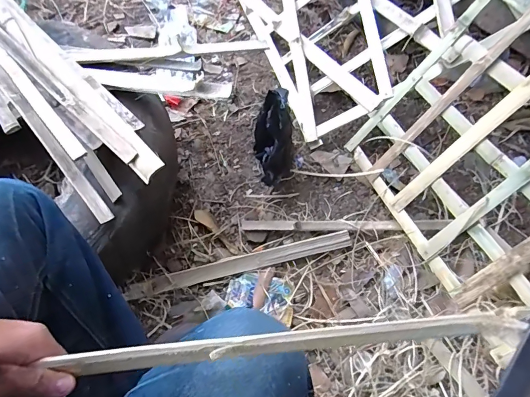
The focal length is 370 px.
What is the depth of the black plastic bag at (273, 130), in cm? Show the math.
Edges: (269, 89), (274, 186)
Actual span ≈ 18.9 cm
Span in pixels = √((274 − 269)² + (186 − 89)²) = 97 px
Distance from the camera = focal length × actual span ÷ span in pixels = 370 × 18.9 ÷ 97 = 72.1 cm
